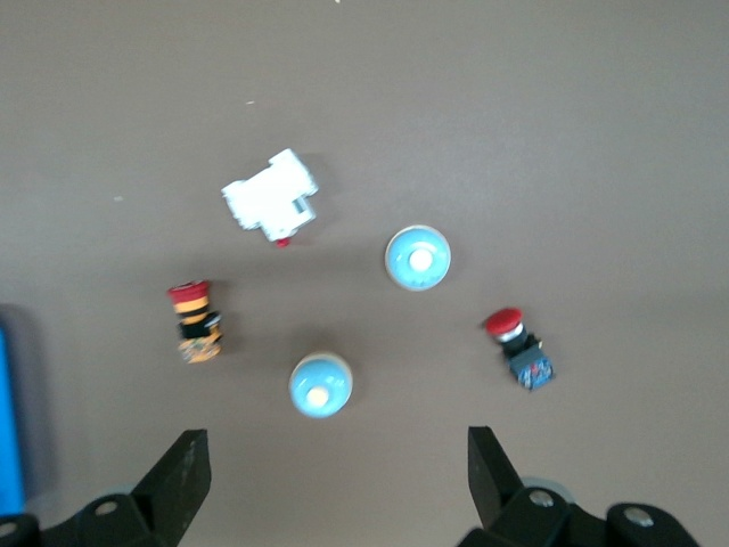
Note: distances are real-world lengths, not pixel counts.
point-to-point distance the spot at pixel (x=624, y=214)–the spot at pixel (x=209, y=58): 44 cm.
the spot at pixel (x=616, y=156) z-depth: 43 cm.
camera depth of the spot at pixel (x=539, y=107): 43 cm.
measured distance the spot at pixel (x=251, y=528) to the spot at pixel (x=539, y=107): 54 cm.
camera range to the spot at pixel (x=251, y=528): 49 cm.
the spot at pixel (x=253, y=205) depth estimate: 41 cm.
